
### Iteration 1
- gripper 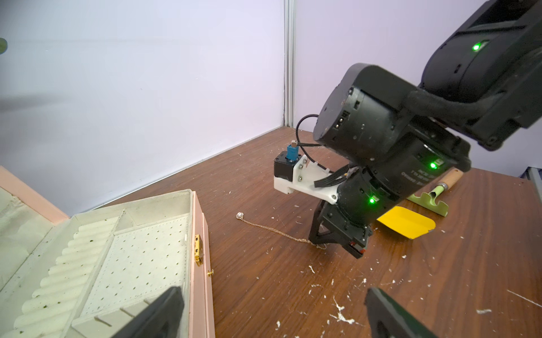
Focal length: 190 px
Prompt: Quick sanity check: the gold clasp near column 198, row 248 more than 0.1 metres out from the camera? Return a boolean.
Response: True


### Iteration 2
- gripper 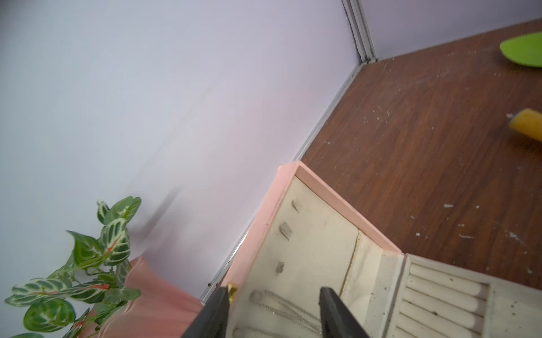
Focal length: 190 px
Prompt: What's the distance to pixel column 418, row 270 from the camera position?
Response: Approximately 0.20 metres

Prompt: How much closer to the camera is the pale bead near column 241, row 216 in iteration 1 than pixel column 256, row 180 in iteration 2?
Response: 0.16 metres

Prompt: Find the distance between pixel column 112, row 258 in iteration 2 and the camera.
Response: Approximately 0.26 metres


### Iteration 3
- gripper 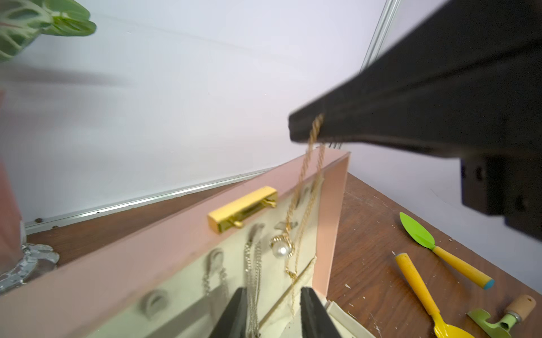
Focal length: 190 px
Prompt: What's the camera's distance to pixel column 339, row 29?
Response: Approximately 0.50 metres


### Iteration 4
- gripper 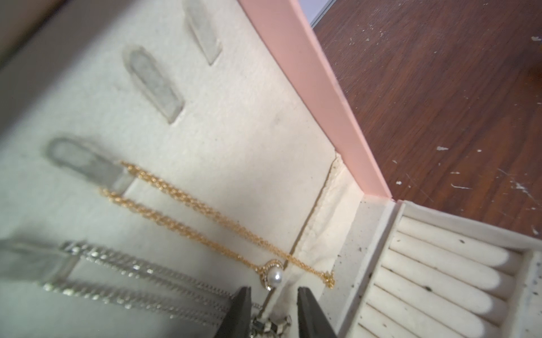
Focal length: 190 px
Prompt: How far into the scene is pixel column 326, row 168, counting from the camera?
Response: Approximately 0.12 metres

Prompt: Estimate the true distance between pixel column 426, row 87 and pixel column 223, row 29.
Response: Approximately 0.29 metres

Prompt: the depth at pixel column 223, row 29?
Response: Approximately 0.07 metres

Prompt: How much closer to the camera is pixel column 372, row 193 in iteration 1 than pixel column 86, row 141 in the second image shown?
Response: 0.13 metres

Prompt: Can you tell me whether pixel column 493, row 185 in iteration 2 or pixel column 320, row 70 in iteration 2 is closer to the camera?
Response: Pixel column 493, row 185 in iteration 2

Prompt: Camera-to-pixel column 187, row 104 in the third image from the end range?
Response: Approximately 0.39 metres

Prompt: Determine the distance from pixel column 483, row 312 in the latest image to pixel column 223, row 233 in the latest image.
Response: Approximately 0.14 metres

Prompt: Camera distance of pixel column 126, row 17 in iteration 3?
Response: Approximately 0.26 metres

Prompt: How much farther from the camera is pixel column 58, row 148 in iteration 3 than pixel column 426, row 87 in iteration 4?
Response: 0.04 metres

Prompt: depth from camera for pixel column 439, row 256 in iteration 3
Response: Approximately 0.43 metres

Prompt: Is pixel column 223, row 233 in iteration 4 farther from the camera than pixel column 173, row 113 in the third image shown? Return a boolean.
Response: False

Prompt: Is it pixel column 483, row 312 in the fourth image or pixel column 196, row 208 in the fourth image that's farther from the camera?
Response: Pixel column 483, row 312 in the fourth image

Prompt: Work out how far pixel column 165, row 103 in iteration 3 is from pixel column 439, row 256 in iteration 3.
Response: Approximately 0.65 metres

